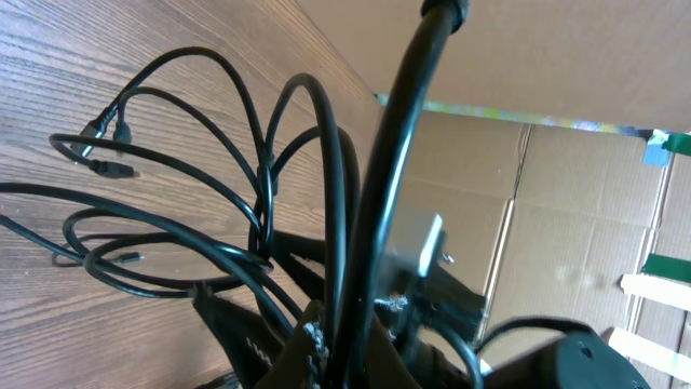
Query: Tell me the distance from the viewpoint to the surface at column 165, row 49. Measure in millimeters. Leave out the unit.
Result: 456
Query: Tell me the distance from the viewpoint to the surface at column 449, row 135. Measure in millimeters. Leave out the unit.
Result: 1036
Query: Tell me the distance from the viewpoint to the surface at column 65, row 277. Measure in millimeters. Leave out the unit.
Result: 405
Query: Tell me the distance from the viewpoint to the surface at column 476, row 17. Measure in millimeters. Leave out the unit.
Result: 585
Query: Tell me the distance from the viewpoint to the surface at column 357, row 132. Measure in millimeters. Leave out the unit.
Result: 1019
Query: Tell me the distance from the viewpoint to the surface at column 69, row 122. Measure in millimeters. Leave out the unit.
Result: 378
